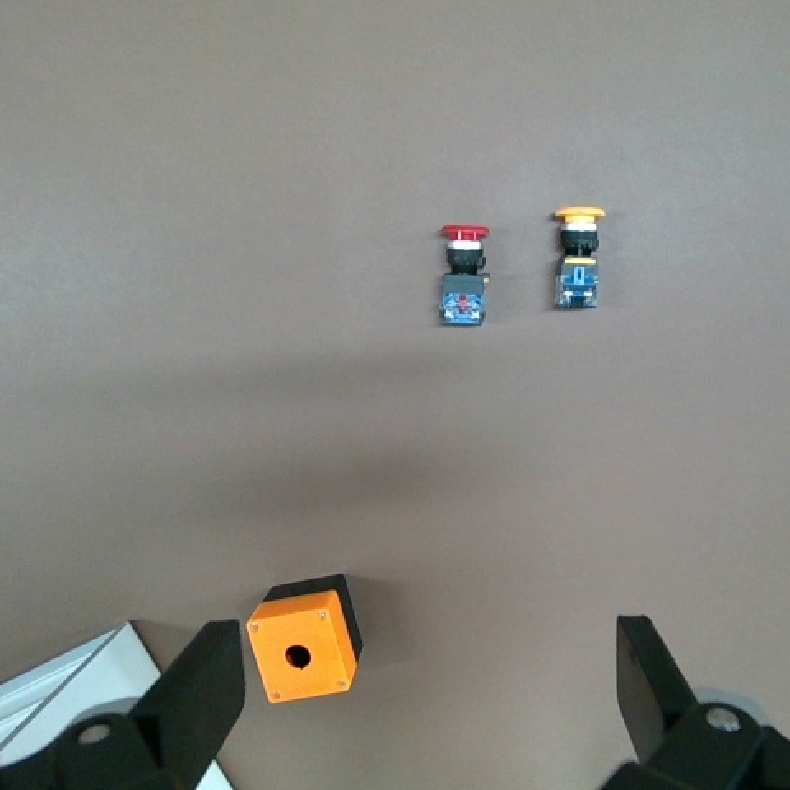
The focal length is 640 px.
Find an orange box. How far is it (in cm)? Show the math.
Position in the image: (305, 634)
Opposite edges: (294, 582), (314, 694)
Size in the image = √((314 − 294)² + (694 − 582)²) = 114 px
Physical size ≈ 9.6 cm
Depth = focal length × physical size ÷ size in the image = 640 × 9.6 ÷ 114 = 53.9 cm
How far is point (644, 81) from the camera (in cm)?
49.6
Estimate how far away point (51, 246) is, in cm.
53.5
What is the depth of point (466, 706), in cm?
60.6
